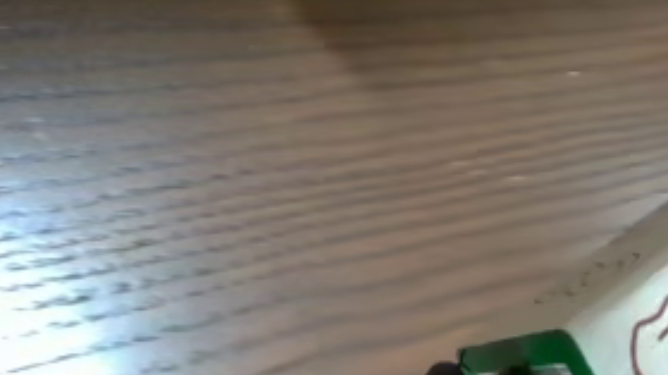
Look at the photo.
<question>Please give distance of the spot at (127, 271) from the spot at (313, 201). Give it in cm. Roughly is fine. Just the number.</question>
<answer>4</answer>
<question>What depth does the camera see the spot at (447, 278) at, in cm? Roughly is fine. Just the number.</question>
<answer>18</answer>
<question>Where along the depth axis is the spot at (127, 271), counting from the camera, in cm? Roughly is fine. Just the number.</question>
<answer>14</answer>
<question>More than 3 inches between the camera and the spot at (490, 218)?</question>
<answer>Yes.</answer>
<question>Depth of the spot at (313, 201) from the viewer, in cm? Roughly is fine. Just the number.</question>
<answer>16</answer>
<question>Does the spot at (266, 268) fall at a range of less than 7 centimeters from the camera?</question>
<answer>No.</answer>
